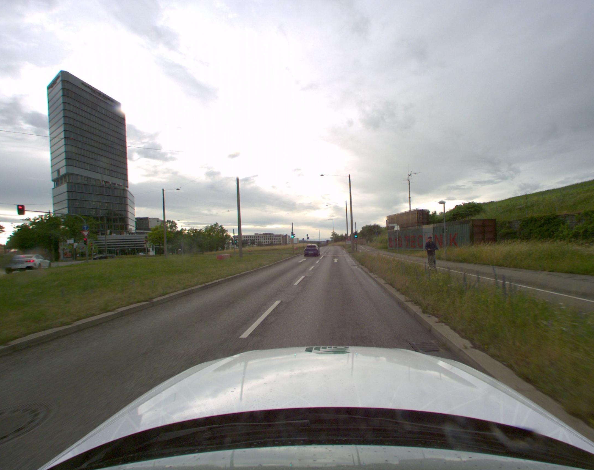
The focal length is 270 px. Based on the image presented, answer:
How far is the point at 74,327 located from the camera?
526 centimetres

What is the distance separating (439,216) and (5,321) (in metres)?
40.0

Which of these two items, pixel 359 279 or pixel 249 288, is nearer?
pixel 249 288

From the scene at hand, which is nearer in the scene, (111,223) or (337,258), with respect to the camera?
(337,258)

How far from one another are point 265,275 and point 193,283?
13.4 feet

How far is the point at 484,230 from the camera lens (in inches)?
911

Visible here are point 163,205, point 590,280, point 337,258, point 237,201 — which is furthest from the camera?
point 163,205

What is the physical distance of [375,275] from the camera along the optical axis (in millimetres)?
11342

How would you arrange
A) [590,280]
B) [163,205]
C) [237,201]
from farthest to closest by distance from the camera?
[163,205] → [237,201] → [590,280]

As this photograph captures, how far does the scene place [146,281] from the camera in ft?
33.8

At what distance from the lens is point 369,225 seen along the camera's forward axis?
68348 millimetres

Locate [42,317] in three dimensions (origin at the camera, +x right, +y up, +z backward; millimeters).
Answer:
(-4863, -1586, -5626)

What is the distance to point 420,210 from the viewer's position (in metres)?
33.2

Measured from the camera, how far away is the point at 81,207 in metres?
34.4

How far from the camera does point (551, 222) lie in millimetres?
19735

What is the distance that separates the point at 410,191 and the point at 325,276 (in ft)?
106

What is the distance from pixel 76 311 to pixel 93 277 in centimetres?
645

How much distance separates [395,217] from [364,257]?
20864 mm

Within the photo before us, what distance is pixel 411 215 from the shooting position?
3425cm

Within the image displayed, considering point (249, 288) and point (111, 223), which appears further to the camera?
point (111, 223)

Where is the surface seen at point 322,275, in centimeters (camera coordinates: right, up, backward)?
(127, -196, -1276)

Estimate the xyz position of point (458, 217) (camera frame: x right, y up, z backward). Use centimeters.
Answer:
(2166, 225, -3362)

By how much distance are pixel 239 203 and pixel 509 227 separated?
2806 cm
